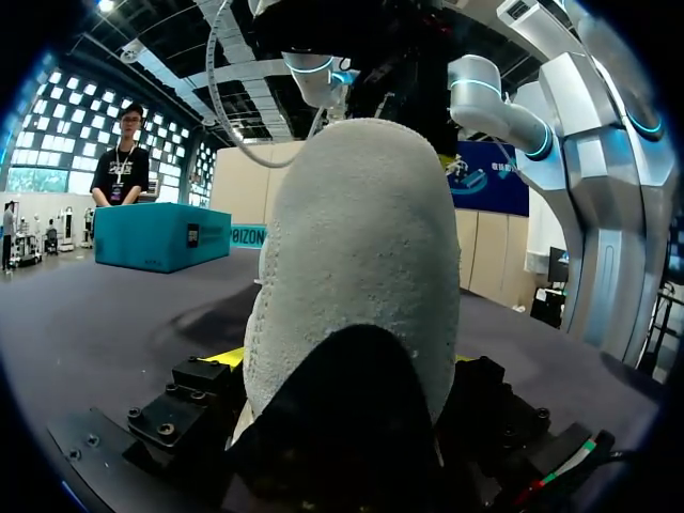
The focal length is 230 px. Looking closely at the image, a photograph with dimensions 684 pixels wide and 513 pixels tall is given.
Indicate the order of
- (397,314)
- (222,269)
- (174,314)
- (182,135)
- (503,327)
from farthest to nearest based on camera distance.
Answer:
(182,135) > (222,269) > (503,327) > (174,314) > (397,314)

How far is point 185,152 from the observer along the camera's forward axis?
5.30m

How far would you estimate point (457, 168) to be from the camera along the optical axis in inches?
65.38

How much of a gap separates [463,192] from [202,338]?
2.01 meters

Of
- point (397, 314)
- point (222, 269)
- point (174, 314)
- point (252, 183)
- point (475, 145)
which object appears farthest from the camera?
point (252, 183)

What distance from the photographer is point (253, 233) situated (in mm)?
1590

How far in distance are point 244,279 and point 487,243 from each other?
8.387 feet

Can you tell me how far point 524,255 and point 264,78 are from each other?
19.287 ft

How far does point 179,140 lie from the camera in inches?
194.81

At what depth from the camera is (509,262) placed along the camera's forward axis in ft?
7.03

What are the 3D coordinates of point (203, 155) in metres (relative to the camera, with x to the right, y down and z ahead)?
(-4.407, -3.435, 5.736)

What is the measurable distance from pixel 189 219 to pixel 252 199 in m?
2.16

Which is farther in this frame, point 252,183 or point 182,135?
point 182,135

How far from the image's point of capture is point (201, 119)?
4989 millimetres

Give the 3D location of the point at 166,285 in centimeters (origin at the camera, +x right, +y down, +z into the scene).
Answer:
(-27.4, 3.8, 27.8)

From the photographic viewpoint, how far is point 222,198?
2404mm

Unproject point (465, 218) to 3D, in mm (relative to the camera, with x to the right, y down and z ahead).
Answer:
(1375, -475, 2178)

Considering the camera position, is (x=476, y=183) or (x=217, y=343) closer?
(x=217, y=343)

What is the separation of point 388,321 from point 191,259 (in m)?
0.54

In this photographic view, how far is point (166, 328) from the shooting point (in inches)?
6.29

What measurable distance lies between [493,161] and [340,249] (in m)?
2.12

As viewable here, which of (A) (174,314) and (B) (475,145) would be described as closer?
(A) (174,314)

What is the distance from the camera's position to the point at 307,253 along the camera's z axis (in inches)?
2.16
